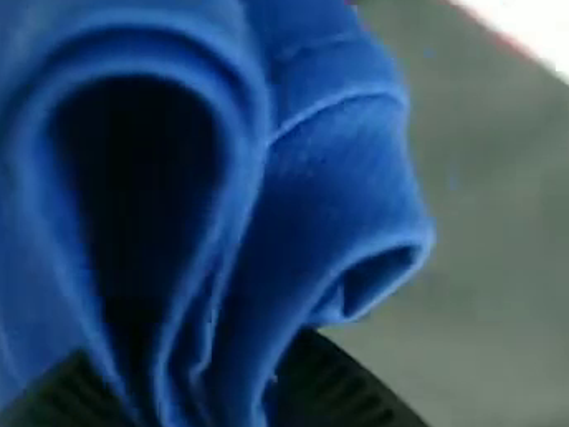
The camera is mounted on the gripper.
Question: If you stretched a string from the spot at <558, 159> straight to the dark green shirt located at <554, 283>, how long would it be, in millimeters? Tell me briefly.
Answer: About 49 mm.

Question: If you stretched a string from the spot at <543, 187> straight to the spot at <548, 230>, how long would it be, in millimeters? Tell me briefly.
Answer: About 17 mm.

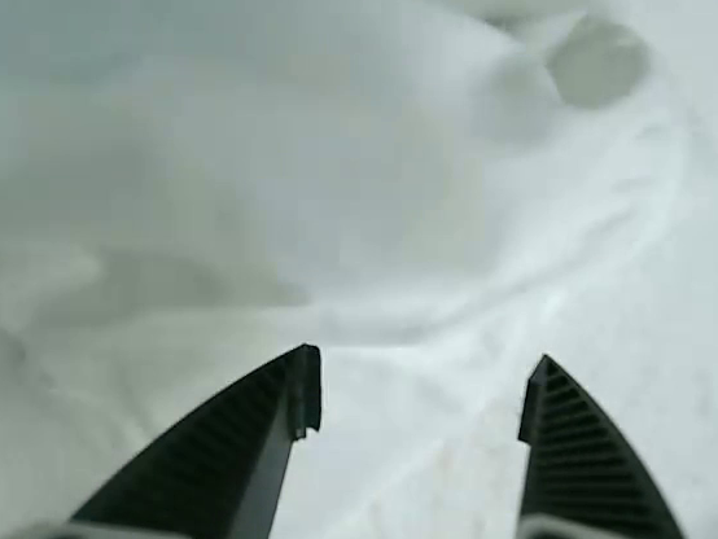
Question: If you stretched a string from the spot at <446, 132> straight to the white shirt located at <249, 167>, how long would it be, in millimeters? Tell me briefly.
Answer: About 56 mm.

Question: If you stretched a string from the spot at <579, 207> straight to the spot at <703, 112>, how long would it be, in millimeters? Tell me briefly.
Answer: About 42 mm.

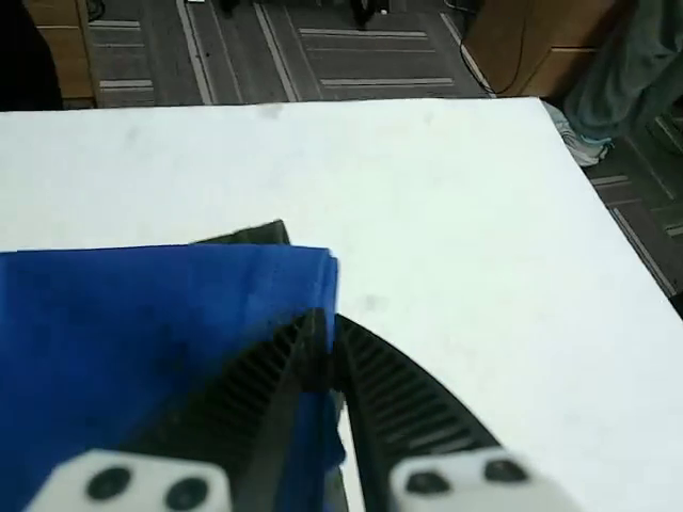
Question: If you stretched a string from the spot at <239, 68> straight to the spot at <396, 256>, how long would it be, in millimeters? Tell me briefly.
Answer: About 1263 mm.

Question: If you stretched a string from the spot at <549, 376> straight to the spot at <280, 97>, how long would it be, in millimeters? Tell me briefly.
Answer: About 1243 mm.

